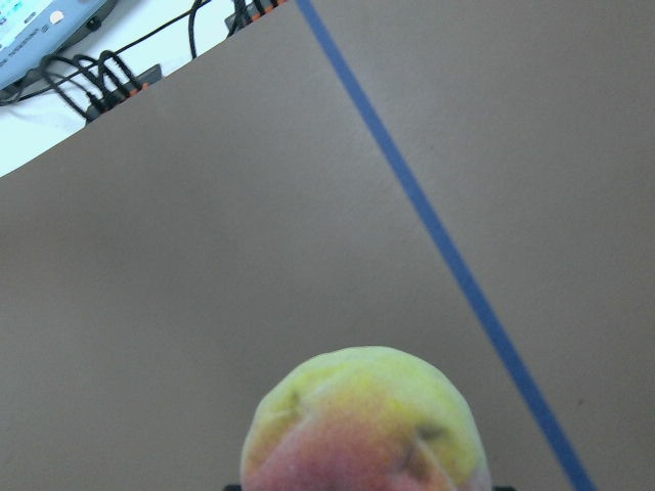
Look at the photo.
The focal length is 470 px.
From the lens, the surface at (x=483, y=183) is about 30.5 centimeters away.
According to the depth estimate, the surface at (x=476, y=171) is 30.8 centimeters from the camera.
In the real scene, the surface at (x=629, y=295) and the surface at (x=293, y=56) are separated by 28.0 centimeters, point to point.
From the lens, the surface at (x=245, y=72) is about 36.7 centimeters away.
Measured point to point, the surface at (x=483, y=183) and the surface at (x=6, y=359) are 35.3 centimeters apart.
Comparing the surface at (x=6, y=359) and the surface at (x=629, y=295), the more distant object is the surface at (x=6, y=359).
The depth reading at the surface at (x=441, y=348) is 28.2 centimeters.
